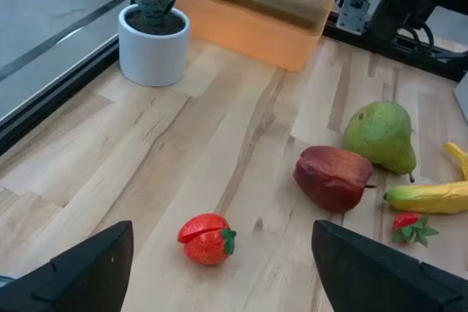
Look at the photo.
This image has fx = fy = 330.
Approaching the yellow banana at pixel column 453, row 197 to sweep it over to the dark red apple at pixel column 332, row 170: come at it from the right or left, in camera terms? right
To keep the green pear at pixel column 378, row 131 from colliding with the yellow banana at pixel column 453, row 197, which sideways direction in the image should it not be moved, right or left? right
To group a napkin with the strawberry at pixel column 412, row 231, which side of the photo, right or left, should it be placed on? right
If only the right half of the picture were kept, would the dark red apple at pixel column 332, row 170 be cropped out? no
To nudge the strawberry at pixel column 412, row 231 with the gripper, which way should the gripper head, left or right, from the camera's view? right
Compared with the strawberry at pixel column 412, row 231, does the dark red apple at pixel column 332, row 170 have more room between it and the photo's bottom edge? yes
